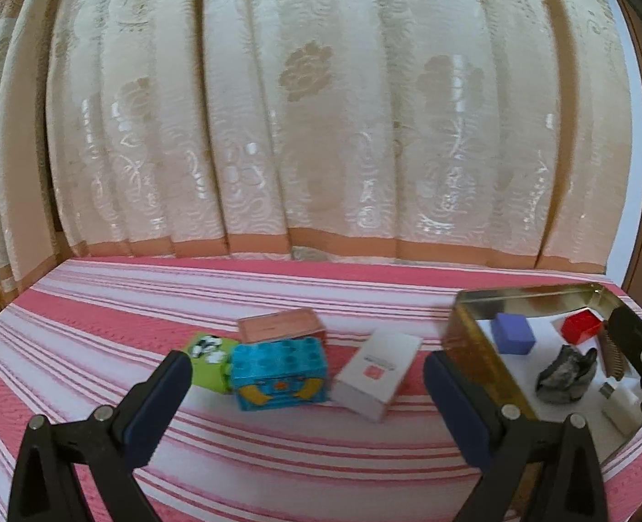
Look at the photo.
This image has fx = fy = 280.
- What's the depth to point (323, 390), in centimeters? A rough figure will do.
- 18 cm
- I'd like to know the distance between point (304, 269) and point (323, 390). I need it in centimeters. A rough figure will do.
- 21 cm
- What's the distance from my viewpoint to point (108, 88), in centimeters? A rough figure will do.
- 27 cm
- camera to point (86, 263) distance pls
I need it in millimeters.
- 388 mm
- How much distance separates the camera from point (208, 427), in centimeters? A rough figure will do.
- 16 cm
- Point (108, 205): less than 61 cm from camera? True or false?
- True
